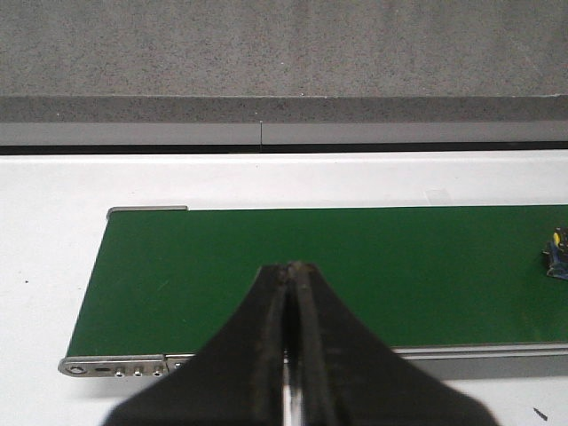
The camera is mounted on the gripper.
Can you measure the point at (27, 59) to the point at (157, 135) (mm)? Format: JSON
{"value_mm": 195}
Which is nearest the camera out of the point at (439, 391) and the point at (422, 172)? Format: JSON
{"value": "point at (439, 391)"}
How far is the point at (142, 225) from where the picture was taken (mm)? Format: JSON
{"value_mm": 428}
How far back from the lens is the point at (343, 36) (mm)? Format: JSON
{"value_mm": 651}
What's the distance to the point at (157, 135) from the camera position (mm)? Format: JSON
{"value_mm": 585}
